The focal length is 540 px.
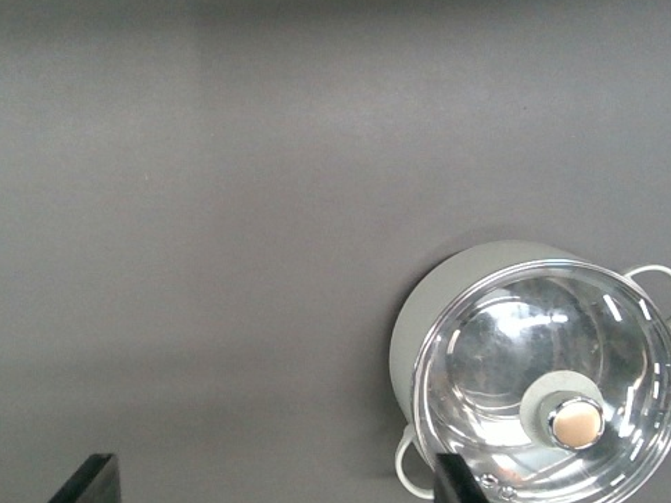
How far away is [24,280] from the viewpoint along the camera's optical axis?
566 mm

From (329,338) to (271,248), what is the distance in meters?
0.119

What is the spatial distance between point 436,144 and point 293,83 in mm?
161

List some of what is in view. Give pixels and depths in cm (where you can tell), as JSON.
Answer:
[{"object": "round knob", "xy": [571, 423], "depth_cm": 42.5}, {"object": "shiny glass lid", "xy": [505, 365]}]

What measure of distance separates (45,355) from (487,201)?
0.517 m

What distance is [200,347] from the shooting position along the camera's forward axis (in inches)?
23.12

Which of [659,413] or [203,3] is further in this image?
[203,3]

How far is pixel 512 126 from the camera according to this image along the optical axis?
0.579 meters

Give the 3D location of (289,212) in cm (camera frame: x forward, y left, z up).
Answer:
(57.6, 5.0, 4.1)

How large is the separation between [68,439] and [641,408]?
611mm

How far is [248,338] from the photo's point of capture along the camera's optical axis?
0.590 meters

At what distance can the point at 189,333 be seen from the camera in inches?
23.01

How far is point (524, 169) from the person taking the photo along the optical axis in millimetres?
585

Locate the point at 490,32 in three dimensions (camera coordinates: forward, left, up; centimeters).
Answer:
(56.6, -15.5, 22.1)

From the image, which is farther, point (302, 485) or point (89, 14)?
point (302, 485)

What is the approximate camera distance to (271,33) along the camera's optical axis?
0.552 meters

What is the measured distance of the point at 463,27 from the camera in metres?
0.563
